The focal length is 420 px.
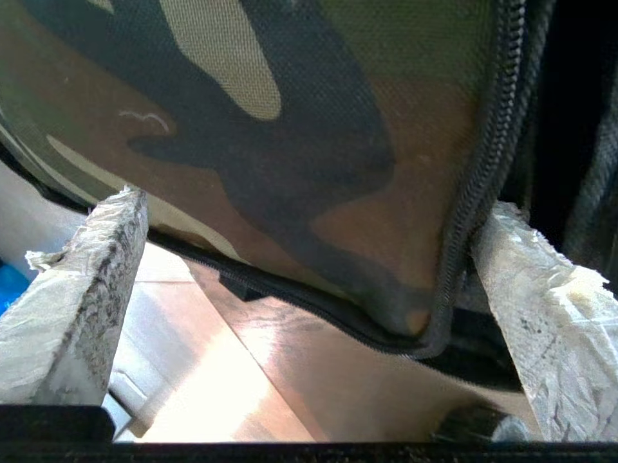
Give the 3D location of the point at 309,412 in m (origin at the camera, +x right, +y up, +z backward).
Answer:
(0.000, -0.303, -0.697)

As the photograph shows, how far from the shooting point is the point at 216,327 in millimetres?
711

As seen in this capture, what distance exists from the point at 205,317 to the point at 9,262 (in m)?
1.256

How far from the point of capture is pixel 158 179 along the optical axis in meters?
0.215

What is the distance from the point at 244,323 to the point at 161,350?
48.1 centimetres

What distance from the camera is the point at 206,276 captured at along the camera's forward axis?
0.605 meters

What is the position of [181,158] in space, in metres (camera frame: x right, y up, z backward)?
(-0.060, 0.034, -0.193)

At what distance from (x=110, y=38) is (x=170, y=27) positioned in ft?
0.119

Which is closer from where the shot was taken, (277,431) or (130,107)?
(130,107)

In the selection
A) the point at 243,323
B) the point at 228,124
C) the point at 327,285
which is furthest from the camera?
the point at 243,323

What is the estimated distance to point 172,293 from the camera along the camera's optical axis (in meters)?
0.725

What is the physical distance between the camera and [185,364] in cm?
95.4

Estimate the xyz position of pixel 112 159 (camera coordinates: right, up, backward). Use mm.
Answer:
(-111, 40, -226)

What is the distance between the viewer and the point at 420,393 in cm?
47.4

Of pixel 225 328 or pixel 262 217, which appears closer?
pixel 262 217

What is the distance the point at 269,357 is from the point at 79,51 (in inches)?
21.83

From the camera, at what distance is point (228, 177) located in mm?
187

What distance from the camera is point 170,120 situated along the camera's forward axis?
6.87 inches

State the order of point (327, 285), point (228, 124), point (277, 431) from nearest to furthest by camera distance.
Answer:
point (228, 124)
point (327, 285)
point (277, 431)

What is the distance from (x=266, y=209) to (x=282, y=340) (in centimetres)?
43.6

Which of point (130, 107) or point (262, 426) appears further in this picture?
point (262, 426)

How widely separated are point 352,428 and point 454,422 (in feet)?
0.748

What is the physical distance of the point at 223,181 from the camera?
0.627 feet
